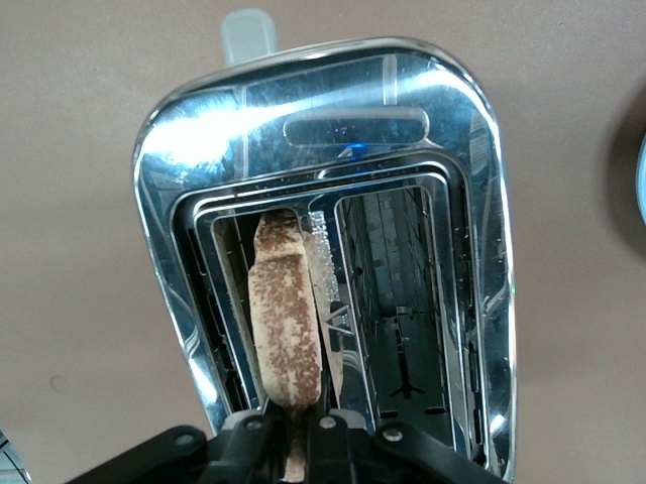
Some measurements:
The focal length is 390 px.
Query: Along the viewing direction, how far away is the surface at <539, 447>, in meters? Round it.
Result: 0.41
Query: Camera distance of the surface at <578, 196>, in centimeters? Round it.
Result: 32
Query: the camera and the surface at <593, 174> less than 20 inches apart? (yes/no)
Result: yes
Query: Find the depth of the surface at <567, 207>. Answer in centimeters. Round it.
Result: 32
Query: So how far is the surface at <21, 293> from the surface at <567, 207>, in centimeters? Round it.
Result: 53
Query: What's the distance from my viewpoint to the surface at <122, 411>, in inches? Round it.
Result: 17
